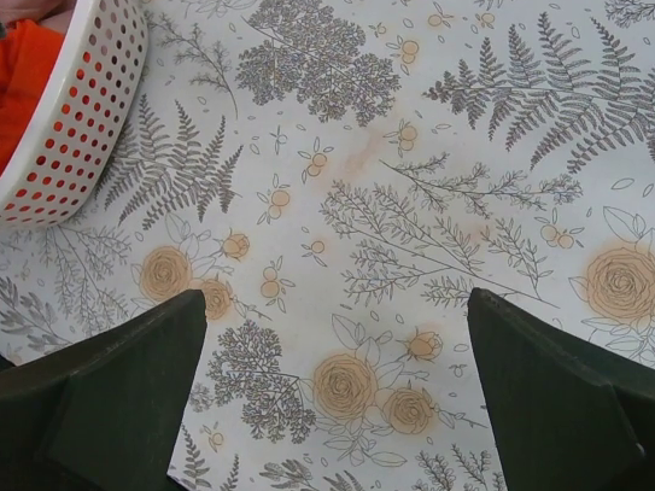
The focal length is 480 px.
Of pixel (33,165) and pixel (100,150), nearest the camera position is pixel (33,165).
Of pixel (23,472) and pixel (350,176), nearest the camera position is pixel (23,472).
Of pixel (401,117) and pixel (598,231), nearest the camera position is pixel (598,231).
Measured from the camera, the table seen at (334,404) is 29 cm away.
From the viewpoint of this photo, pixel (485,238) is 28 cm away.
